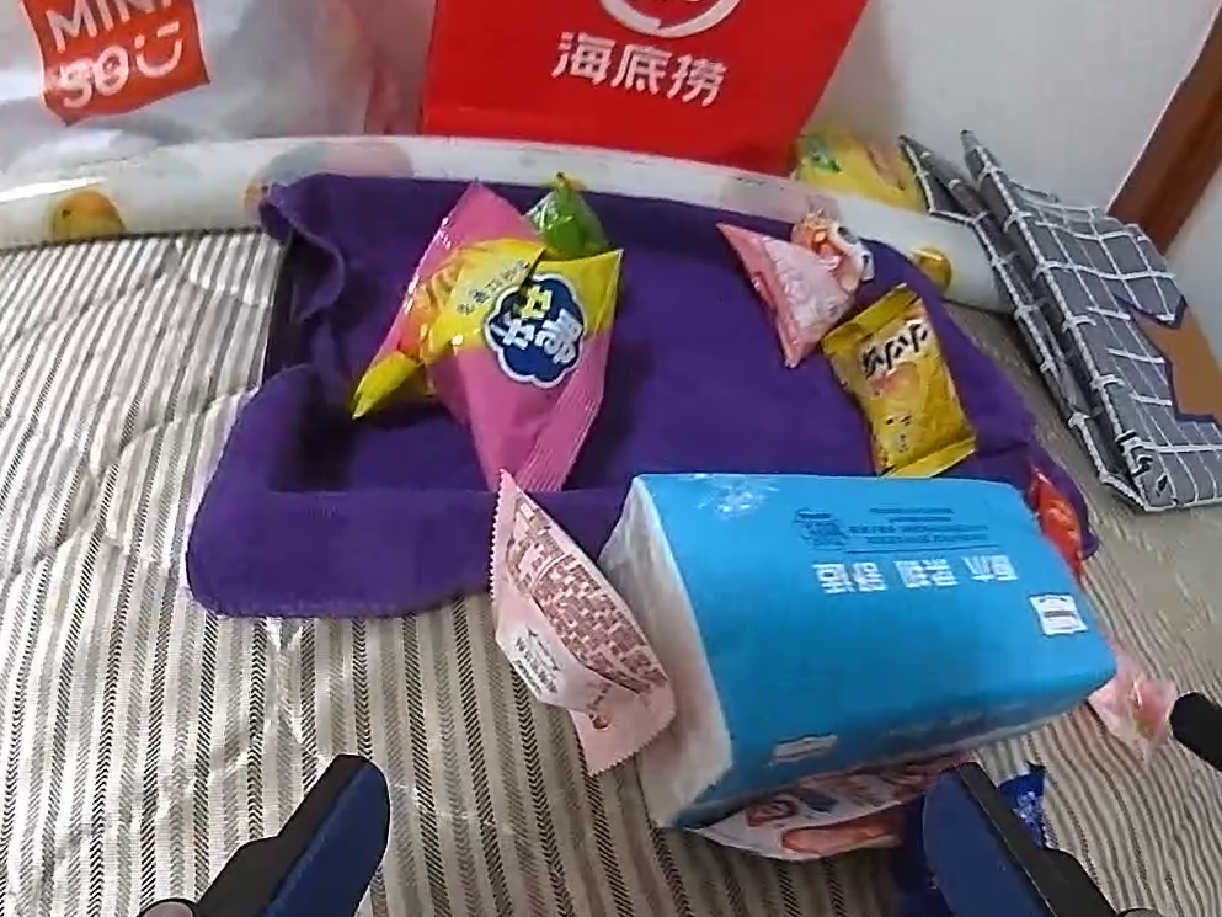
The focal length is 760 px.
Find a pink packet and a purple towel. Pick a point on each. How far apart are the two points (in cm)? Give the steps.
Pink packet: pixel (569, 634), depth: about 18.8 cm
Purple towel: pixel (323, 511), depth: about 19.1 cm
Difference across the image: about 7.6 cm
Depth difference = 19.1 - 18.8 = 0.3 cm
Distance = sqrt(difference across the image^2 + depth difference^2) = sqrt(7.6^2 + 0.3^2) = 7.6 cm
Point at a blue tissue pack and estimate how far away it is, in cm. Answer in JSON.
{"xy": [828, 622], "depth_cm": 18.9}
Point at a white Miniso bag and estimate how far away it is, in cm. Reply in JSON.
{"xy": [151, 22], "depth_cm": 22.2}
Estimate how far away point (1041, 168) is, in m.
0.592
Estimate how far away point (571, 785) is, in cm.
20.6
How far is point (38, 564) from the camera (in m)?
0.188
